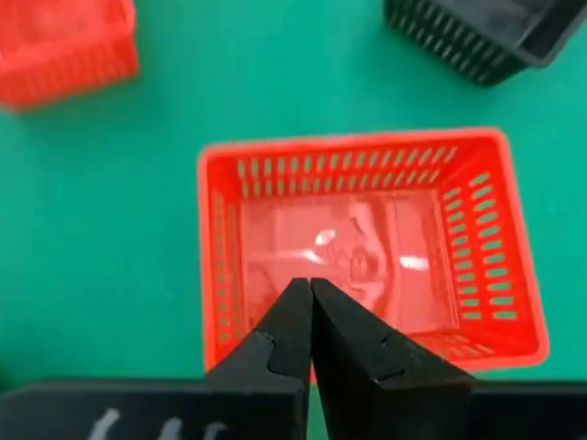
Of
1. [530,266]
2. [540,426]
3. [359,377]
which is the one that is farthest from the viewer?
[530,266]

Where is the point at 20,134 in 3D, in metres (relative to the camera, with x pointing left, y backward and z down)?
(0.175, -0.251, -0.055)

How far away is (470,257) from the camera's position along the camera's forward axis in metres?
0.231

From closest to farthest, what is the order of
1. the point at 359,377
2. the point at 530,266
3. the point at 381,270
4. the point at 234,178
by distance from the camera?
the point at 359,377
the point at 530,266
the point at 234,178
the point at 381,270

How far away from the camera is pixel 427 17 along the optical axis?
0.797 ft

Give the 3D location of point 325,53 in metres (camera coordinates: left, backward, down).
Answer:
(-0.020, -0.272, -0.110)

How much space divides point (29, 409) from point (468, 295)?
23.4 cm

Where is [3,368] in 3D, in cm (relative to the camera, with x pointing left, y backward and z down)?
(16.7, -22.3, 8.5)

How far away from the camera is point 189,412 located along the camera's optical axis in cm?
3.5

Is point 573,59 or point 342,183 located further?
point 573,59

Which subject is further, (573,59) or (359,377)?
(573,59)

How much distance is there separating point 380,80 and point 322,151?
0.325 feet

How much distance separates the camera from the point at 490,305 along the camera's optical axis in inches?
8.50

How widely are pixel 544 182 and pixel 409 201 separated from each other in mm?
86

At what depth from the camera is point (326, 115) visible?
0.263 metres

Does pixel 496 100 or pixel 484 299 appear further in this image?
pixel 496 100

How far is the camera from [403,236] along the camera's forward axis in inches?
9.80

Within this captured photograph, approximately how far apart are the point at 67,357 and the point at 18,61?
0.163 m

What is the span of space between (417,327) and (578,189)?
0.438ft

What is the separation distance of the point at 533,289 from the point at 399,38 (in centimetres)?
17.9

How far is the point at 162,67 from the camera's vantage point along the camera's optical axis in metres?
0.265

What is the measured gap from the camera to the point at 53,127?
0.829ft

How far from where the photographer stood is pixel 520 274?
19.3 centimetres
